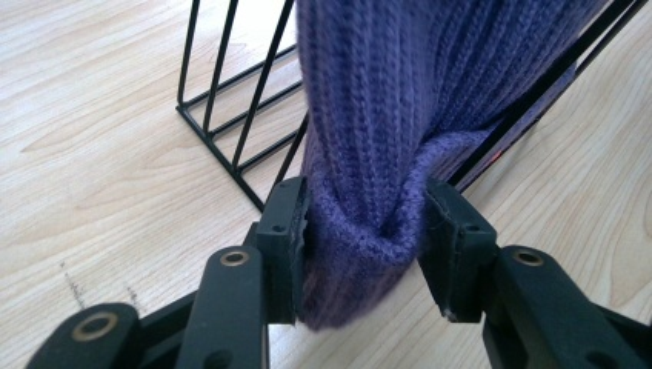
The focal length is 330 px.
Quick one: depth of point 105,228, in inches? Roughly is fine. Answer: Somewhere near 7 inches.
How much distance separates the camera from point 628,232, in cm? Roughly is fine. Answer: Estimated at 20 centimetres.
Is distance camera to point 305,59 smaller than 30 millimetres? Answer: nope
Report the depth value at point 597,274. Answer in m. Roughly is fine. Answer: Its depth is about 0.18 metres.
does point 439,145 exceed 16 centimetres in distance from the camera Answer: nope
